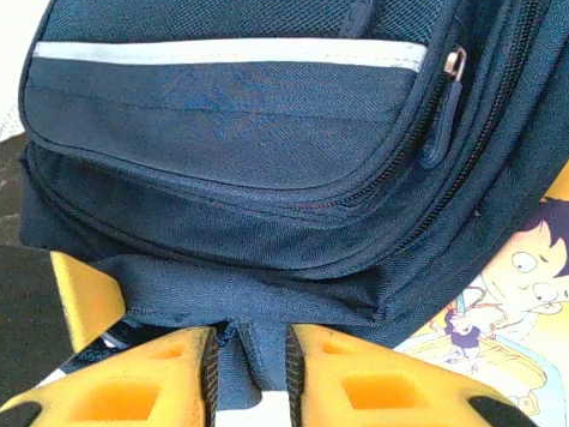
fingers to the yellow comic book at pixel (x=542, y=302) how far approx. 139 mm
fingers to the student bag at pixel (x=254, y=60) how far approx. 119 mm
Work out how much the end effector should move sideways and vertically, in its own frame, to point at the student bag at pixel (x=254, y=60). 3 mm to the right, then 32 mm up
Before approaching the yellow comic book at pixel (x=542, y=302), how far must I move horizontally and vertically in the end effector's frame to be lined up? 112 mm to the right, then 48 mm down
